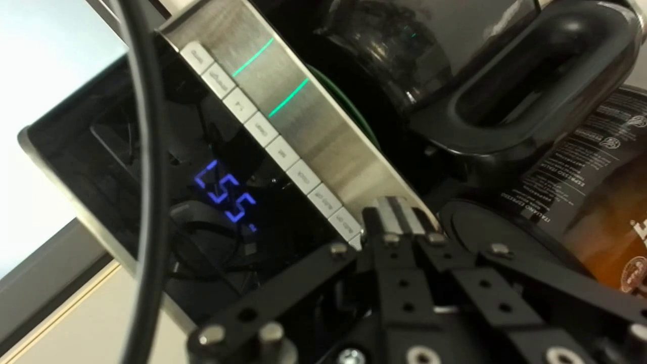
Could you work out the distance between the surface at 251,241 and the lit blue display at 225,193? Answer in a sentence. A straight line from the surface at 251,241 to the lit blue display at 225,193 would be 1.1 inches long.
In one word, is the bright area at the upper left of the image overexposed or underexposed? Overexposed
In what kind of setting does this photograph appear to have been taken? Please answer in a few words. Indoors, among household items
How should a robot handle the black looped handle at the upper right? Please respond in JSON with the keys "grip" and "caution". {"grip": "Close the jaws firmly around the bar of the handle.", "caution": "Move slowly and keep whatever it is attached to level, in case it holds liquid."}
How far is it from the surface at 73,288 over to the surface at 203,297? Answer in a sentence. The distance separating the surface at 73,288 and the surface at 203,297 is roughly 15.7 inches.
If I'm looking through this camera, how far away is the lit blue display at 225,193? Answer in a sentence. The lit blue display at 225,193 appears at a camera distance of 7.3 inches.
